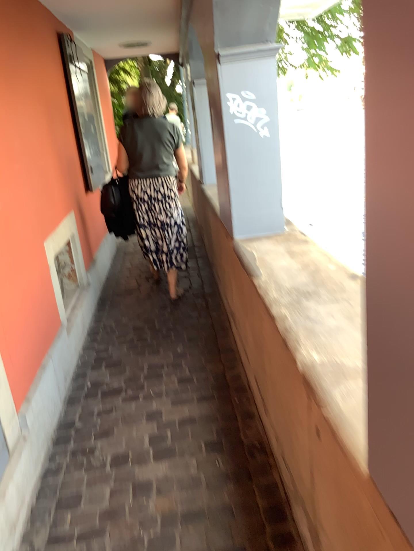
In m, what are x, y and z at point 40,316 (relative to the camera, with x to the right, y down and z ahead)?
(-0.82, 0.23, 2.28)

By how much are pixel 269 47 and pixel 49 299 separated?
5.51 feet

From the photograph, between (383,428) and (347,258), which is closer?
(383,428)

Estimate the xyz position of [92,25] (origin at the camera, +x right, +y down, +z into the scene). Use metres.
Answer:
(-1.03, -2.22, 4.18)

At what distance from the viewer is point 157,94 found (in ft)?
11.1

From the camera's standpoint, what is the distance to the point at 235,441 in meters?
2.05

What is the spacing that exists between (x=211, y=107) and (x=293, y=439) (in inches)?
64.4

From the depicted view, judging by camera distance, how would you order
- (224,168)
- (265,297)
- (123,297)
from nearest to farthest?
(265,297) < (224,168) < (123,297)

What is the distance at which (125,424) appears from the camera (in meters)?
2.23

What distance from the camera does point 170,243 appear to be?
11.8 ft

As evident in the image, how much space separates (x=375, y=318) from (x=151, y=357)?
2.28 metres

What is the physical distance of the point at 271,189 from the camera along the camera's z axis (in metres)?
2.41

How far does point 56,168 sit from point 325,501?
2.56m

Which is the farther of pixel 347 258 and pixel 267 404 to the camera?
pixel 347 258

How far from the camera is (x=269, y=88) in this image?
2207mm

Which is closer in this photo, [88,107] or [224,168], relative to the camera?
[224,168]

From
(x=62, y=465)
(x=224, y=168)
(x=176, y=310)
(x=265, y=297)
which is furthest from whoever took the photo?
(x=176, y=310)

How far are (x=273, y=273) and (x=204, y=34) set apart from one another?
1.21 m

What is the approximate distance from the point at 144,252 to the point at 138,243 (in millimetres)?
92

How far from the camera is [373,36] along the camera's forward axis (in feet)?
1.94

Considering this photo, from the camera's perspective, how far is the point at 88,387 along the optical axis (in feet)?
8.42

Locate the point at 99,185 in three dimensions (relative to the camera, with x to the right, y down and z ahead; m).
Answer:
(-0.95, -0.75, 4.08)

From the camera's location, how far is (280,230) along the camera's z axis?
251 centimetres
